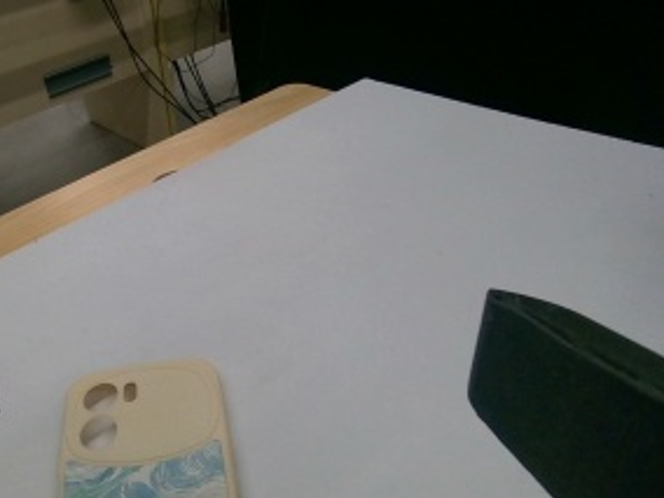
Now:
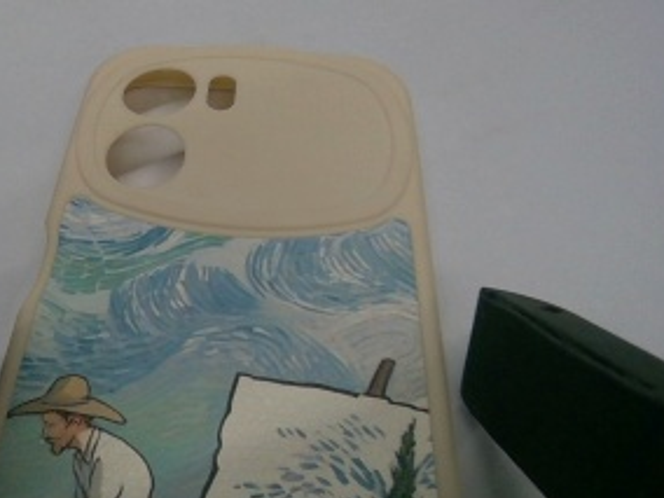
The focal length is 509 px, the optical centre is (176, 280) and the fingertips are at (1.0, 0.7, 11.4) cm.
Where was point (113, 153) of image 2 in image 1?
[83, 434]
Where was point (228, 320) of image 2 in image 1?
out of view
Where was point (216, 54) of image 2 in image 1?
[124, 371]
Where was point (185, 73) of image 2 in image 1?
[111, 384]
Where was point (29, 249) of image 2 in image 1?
[48, 491]
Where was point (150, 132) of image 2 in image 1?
[99, 419]
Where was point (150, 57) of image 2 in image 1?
[94, 378]
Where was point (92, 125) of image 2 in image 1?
[71, 421]
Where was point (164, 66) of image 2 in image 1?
[101, 382]
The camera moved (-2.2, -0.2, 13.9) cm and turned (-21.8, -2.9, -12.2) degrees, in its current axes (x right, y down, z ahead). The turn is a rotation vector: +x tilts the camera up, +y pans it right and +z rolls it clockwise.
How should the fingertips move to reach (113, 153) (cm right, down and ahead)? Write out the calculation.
In image 1: (83, 434)
Lens distortion: small
Without the rotation = (83, 434) rotated by (21.8, 2.9, 12.2) degrees = (103, 217)
Shift in y = 217 - 153 = 64 px
Pixels from centre = 217 - 280 = -63 px
Depth = (focal length * move down - pixels from centre * move ahead) / shift = (509 * (-0.2) - (-63) * 13.9) / 64 = (-101.8 - (-875.7)) / 64 = 773.9 / 64 = 12.1 cm
Right of the camera = (x - centre x) * depth / focal length = (113 - 176) * 12.1 / 509 = -1.5 cm
Down from the camera = (y - centre y) * depth / focal length = (153 - 280) * 12.1 / 509 = -3.0 cm
Offset = (right, down, depth) - fingertips = (-1.5, -3.0, 12.1) - (1.0, 0.7, 11.4) = (-2.5, -3.7, 0.7) cm
Between the fingers? no
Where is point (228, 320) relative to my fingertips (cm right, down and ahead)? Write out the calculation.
In image 1: out of view, so can't triangulate
Depth by eye: about 9.5 cm
Right of the camera = (x - centre x) * depth / focal length = (228 - 176) * 9.5 / 509 = 1.0 cm
Down from the camera = (y - centre y) * depth / focal length = (320 - 280) * 9.5 / 509 = 0.7 cm
Offset = (right, down, depth) - fingertips = (1.0, 0.7, 9.5) - (1.0, 0.7, 11.4) = (0.0, 0.0, -1.9) cm
Between the fingers? yes
